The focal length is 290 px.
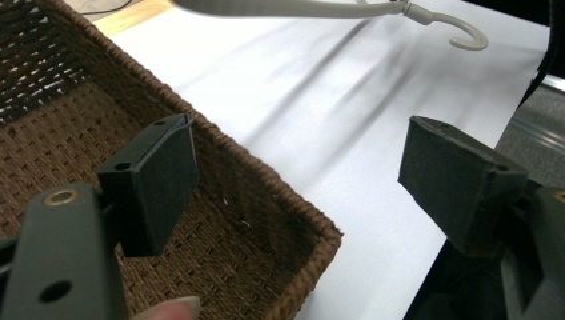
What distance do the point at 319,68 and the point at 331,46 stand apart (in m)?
0.058

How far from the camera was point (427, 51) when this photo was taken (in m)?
0.419

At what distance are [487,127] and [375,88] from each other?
0.137 metres

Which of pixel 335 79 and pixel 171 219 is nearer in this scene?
pixel 171 219

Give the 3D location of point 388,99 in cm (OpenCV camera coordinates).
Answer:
(13.4, -7.5, 36.1)

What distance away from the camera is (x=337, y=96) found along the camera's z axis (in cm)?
36.1

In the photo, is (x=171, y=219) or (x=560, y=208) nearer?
(x=560, y=208)

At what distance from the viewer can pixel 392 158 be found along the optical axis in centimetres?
30.8

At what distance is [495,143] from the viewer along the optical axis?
0.324 m

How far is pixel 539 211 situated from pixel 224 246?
0.218m

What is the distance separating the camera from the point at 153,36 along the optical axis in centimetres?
42.4

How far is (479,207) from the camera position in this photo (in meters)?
0.073

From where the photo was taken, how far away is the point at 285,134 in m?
0.323

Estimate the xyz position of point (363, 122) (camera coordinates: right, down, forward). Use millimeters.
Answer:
(96, -44, 337)

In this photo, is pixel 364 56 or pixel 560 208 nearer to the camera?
pixel 560 208

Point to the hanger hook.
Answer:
[480,40]

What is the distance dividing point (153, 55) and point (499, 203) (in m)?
0.428

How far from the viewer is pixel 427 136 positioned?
93 mm
